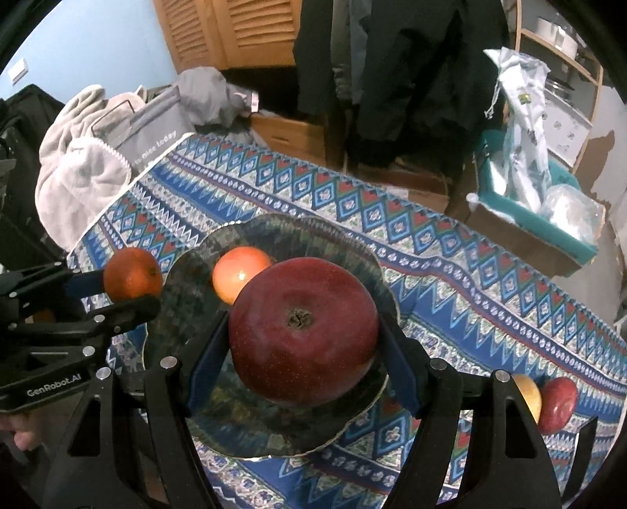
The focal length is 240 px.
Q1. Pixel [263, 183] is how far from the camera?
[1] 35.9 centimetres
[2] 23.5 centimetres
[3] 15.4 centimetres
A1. 1

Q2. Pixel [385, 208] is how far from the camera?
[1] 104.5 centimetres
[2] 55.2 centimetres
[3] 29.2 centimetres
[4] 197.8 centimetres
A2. 3

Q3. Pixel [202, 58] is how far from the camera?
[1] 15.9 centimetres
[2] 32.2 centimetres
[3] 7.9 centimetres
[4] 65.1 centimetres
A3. 4

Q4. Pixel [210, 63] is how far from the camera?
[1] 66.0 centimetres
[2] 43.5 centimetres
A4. 1

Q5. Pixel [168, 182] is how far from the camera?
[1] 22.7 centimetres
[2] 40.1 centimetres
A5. 2

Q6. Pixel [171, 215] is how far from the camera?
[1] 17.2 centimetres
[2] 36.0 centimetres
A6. 2

